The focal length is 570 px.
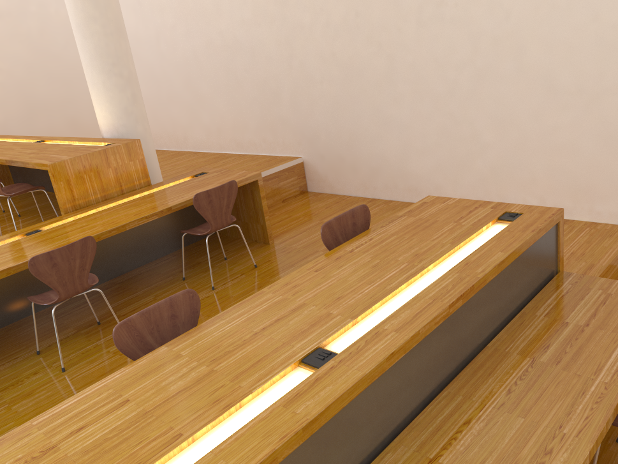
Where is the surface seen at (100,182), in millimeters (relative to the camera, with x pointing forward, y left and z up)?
(4343, 1604, 377)

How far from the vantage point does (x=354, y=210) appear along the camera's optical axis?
2.97 meters

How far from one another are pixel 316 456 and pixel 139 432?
507 millimetres

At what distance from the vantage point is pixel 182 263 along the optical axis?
4.56 metres

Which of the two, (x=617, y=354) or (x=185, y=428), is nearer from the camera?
(x=185, y=428)

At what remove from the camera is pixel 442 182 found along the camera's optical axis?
15.9ft

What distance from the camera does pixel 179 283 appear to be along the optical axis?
4176 mm

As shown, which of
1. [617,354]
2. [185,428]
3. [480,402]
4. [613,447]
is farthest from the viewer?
[613,447]

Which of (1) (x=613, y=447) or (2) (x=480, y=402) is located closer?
(2) (x=480, y=402)

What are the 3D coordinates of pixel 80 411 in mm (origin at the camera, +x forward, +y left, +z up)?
(1753, 711, -558)

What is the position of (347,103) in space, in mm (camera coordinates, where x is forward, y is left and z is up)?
(5257, -355, 1189)

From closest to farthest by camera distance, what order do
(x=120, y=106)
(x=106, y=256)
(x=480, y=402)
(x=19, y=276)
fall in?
(x=480, y=402)
(x=19, y=276)
(x=106, y=256)
(x=120, y=106)

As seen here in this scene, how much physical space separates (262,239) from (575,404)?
3116 millimetres

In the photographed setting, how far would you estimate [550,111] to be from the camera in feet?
13.3

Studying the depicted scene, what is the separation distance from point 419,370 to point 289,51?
13.9 ft

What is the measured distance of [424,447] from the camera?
1.82 m

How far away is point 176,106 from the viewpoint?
713 centimetres

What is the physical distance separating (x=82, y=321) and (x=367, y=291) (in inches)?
93.5

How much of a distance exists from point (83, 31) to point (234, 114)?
6.75 feet

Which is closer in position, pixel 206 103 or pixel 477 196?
pixel 477 196

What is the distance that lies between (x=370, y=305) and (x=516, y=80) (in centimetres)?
275

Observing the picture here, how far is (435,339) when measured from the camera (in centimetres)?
203

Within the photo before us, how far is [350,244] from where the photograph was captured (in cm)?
273
